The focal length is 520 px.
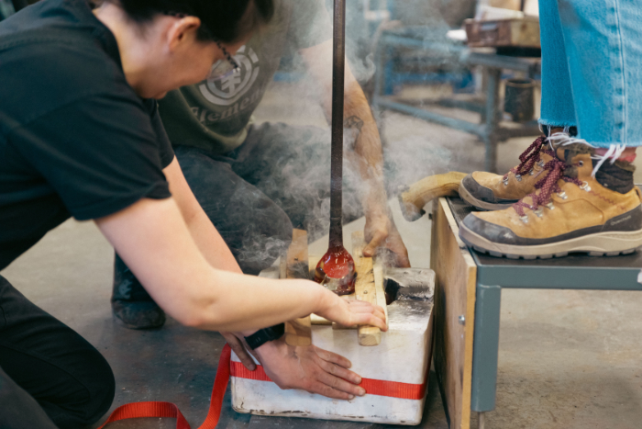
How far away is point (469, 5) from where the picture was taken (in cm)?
509

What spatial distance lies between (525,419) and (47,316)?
3.80ft

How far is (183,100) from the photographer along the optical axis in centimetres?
154

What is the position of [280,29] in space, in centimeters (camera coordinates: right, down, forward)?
(-13, -60, 171)

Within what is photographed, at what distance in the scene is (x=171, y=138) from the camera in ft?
5.23

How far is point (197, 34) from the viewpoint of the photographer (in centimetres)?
75

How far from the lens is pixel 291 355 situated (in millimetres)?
1091

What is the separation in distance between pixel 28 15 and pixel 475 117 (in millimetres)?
4848

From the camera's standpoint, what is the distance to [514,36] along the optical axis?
115 inches

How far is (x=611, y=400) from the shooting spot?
1322 millimetres

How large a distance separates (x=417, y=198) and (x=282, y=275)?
17.4 inches

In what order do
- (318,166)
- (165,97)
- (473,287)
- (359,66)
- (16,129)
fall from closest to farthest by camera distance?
(16,129) < (473,287) < (165,97) < (318,166) < (359,66)

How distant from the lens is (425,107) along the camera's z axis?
5164 millimetres

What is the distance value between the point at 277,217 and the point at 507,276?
77 centimetres

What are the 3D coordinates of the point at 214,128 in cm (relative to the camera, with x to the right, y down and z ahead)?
(-35, -28, 169)

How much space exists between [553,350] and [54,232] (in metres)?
2.35

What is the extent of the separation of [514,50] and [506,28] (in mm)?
461

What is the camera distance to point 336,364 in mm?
1133

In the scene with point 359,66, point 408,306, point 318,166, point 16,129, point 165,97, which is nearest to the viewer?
point 16,129

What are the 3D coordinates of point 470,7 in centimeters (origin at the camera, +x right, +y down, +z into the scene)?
(147, -203, 514)

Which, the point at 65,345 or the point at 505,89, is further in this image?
the point at 505,89

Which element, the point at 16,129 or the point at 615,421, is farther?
the point at 615,421

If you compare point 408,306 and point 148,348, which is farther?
point 148,348
